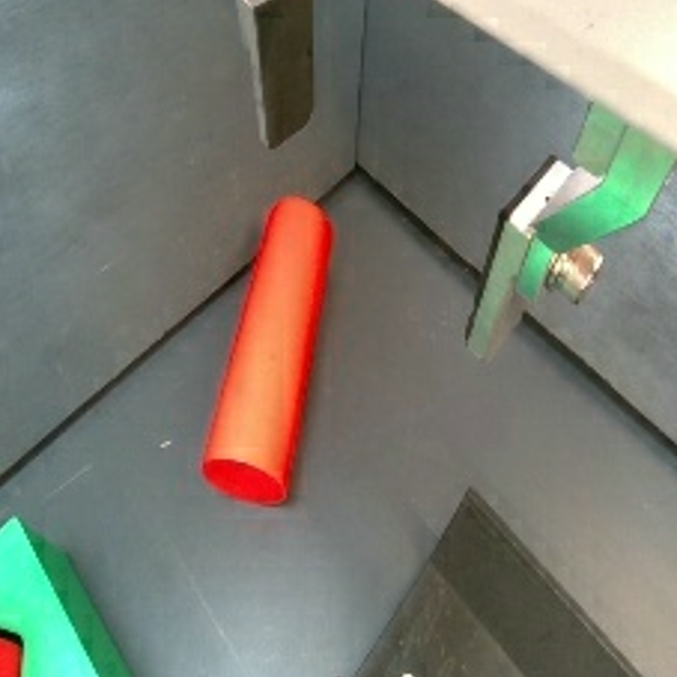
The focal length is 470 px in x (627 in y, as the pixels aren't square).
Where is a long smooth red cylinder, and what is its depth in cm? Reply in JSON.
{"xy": [252, 439], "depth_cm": 25.2}
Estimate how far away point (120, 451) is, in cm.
29.9
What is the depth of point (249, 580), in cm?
26.4
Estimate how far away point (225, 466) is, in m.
0.27
